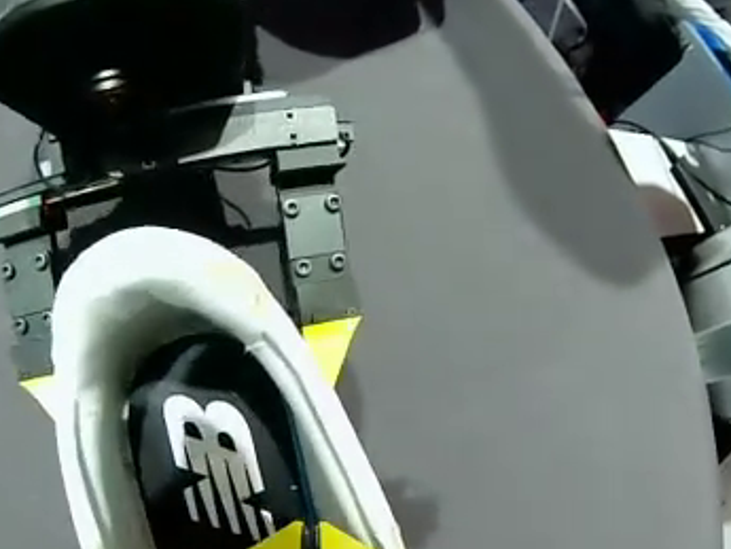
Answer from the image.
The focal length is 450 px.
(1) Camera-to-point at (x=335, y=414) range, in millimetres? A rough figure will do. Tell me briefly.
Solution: It's 104 mm away.
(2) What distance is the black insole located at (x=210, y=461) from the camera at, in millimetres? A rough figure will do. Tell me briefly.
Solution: The black insole located at (x=210, y=461) sits about 132 mm away.
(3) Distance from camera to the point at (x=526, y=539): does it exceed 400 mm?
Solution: no
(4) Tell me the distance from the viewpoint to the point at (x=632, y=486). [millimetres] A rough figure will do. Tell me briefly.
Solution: Its depth is about 223 mm.
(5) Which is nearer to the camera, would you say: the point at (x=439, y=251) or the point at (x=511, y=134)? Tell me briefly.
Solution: The nearer one is the point at (x=439, y=251).
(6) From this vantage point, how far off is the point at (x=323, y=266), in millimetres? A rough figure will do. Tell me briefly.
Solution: Depth: 150 mm.
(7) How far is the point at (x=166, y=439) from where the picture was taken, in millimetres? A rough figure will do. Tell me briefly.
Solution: Approximately 133 mm.
